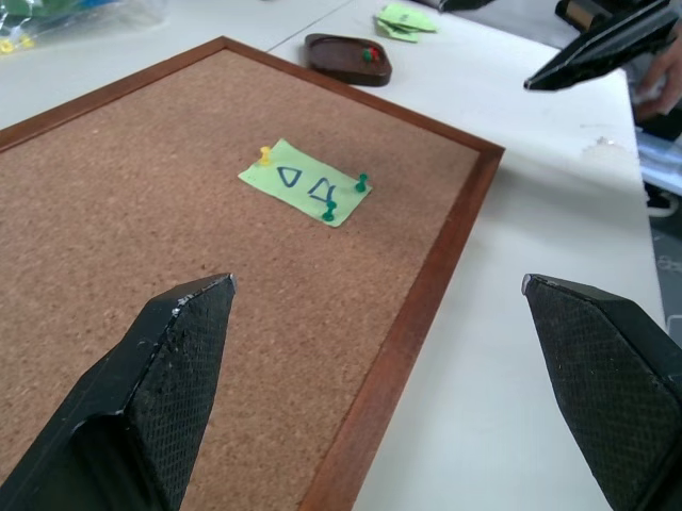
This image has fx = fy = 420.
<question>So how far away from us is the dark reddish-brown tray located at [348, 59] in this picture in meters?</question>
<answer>0.434 meters</answer>
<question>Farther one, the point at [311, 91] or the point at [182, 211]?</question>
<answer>the point at [311, 91]</answer>
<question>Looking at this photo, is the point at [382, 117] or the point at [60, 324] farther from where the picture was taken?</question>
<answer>the point at [382, 117]</answer>
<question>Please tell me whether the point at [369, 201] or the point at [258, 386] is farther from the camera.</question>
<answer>the point at [369, 201]</answer>
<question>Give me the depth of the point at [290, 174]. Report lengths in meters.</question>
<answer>0.296 meters</answer>
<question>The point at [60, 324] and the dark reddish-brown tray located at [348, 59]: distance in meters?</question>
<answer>0.364 meters</answer>
